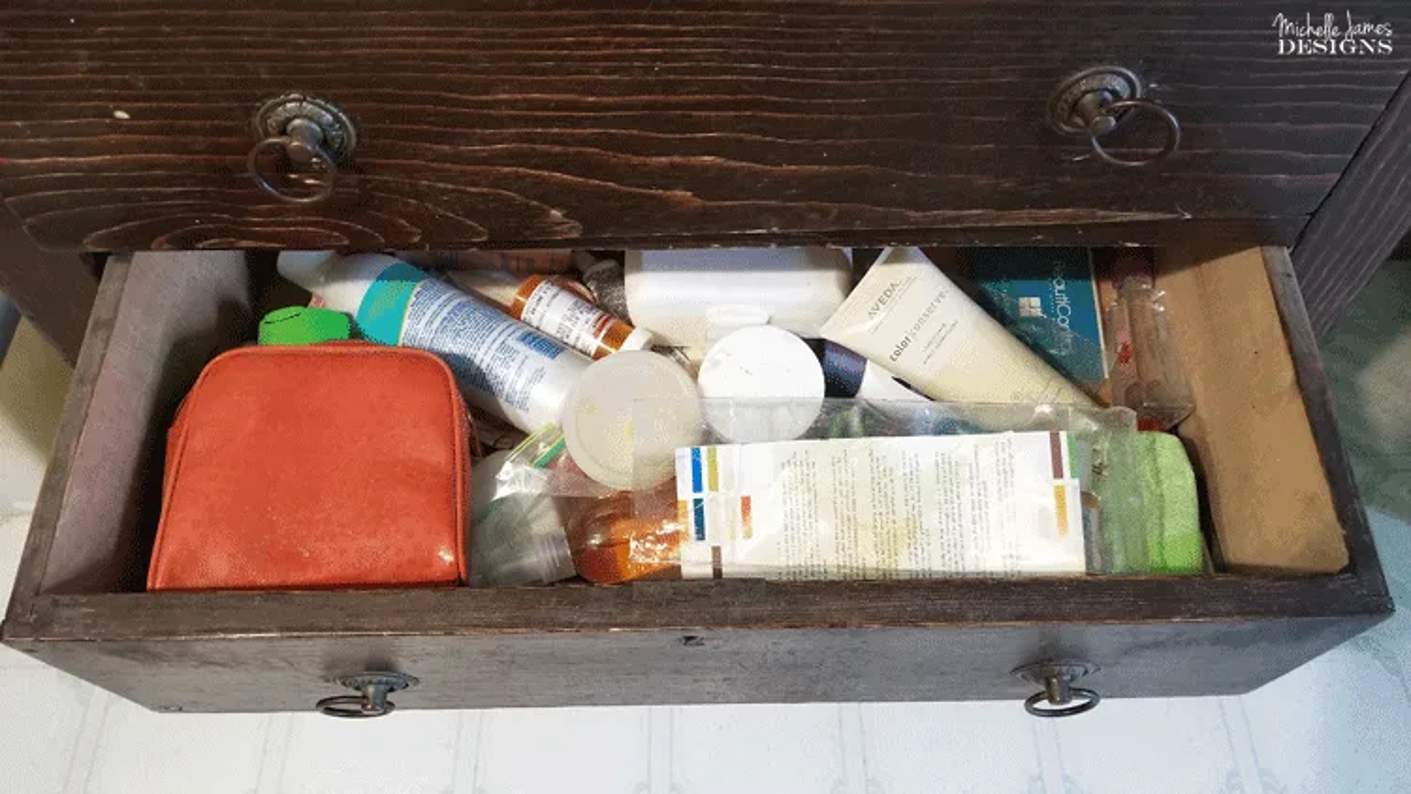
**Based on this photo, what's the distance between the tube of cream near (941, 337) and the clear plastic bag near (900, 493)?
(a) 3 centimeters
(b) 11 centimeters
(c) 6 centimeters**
(b) 11 centimeters

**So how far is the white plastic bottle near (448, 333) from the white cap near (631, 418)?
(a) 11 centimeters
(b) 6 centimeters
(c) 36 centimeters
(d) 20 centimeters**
(a) 11 centimeters

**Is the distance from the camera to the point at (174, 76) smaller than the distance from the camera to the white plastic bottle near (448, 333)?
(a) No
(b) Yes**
(b) Yes

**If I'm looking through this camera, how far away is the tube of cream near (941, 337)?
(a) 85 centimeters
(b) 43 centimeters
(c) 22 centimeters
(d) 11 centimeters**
(a) 85 centimeters

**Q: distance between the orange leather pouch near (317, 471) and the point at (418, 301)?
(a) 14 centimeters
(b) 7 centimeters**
(a) 14 centimeters

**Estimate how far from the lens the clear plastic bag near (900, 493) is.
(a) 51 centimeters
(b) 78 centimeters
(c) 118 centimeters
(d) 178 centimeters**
(b) 78 centimeters

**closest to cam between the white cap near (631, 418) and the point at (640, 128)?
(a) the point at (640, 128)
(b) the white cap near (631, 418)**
(a) the point at (640, 128)

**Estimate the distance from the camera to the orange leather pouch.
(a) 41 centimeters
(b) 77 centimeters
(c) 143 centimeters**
(b) 77 centimeters

